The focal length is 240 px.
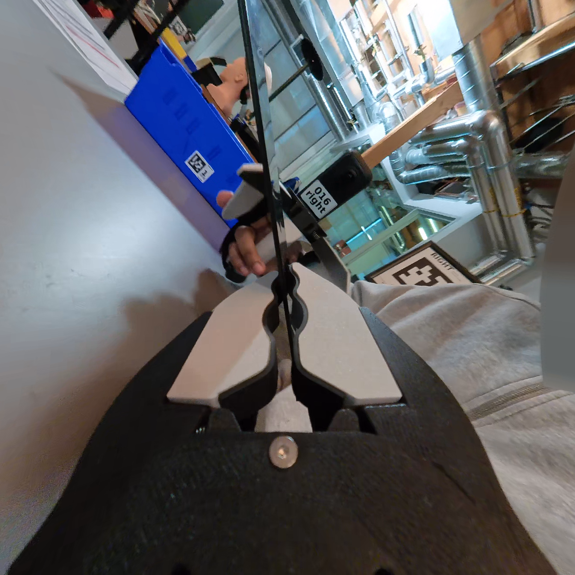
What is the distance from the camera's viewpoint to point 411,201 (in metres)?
4.219

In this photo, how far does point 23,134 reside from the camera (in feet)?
0.550

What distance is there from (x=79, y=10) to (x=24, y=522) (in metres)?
0.796

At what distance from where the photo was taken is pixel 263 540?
3.9 centimetres

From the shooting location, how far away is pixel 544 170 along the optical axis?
201.4 cm

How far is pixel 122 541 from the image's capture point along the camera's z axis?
1.55 inches

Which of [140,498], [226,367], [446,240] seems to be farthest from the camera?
[446,240]

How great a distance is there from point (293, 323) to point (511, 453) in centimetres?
23.3

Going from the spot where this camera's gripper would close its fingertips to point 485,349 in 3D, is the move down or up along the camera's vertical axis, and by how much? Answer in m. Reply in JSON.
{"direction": "down", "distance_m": 0.081}

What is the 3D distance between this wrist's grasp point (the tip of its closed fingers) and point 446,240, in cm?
343.2

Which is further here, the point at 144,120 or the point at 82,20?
the point at 82,20

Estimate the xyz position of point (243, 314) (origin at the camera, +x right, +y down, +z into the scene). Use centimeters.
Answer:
(-1.7, 1.0, 9.3)

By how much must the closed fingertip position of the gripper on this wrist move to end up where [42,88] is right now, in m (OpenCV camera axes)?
(-0.219, -0.170, 0.073)

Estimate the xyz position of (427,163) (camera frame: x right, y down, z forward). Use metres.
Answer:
(1.889, -1.679, 3.255)

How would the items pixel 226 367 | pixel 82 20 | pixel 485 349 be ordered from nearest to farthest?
1. pixel 226 367
2. pixel 485 349
3. pixel 82 20

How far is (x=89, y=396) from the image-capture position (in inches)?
4.33

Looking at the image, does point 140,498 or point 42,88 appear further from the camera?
point 42,88

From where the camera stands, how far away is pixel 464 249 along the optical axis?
116.04 inches

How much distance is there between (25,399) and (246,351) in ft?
0.297

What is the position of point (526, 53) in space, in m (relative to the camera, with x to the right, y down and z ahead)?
(1.979, -1.939, 2.002)

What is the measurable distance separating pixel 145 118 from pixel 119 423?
46.9 centimetres

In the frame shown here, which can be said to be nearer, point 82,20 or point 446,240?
point 82,20

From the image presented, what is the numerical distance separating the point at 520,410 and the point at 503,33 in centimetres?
374.3

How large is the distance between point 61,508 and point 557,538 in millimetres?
260

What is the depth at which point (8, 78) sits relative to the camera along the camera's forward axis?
188 millimetres

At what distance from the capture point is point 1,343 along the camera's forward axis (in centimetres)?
9.6

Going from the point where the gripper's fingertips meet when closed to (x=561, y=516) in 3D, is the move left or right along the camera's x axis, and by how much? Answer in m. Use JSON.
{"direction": "right", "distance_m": 0.179}
